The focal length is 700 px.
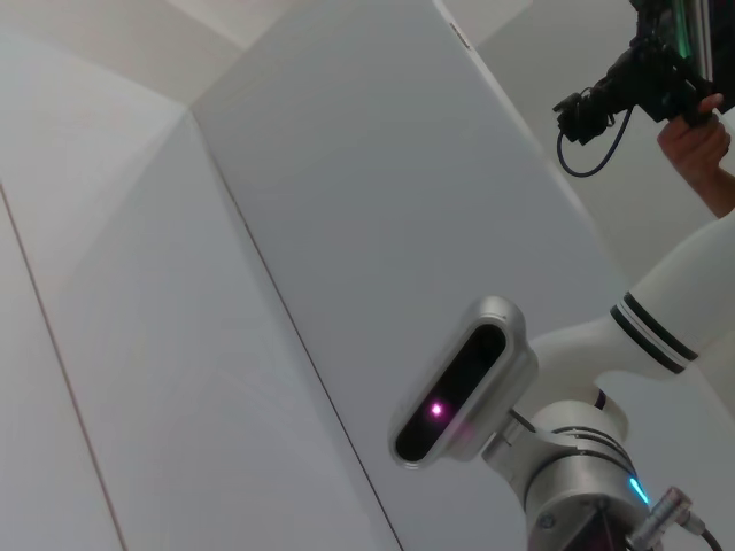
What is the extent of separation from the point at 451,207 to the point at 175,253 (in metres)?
0.327

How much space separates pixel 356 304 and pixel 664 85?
0.420 meters

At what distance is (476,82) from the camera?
83.5 centimetres

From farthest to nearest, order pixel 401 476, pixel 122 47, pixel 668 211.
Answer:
1. pixel 668 211
2. pixel 122 47
3. pixel 401 476

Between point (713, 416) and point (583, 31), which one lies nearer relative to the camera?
point (713, 416)

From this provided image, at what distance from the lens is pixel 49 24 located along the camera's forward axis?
90.2 centimetres

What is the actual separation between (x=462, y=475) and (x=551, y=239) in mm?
280

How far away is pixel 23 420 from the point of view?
517 millimetres

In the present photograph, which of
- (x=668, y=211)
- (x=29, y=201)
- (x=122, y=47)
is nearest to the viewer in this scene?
(x=29, y=201)

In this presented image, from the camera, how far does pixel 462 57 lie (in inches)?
33.36

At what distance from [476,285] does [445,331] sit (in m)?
0.064

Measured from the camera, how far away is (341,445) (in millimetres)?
840

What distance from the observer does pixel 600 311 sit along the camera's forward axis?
73.1cm

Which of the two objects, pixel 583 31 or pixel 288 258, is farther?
pixel 583 31

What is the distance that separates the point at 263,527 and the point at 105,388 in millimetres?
195

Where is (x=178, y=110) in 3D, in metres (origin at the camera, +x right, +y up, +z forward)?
(-0.265, 0.246, 1.028)

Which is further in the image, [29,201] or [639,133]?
[639,133]

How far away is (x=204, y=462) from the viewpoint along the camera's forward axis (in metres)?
0.642

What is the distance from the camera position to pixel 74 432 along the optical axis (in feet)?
1.797

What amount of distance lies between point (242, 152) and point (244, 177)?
3.8 centimetres

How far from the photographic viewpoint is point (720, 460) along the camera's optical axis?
0.669 metres

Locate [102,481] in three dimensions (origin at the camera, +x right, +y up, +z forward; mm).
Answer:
(-197, -156, 543)

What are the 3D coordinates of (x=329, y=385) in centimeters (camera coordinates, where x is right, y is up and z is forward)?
(-3.9, -13.4, 88.1)
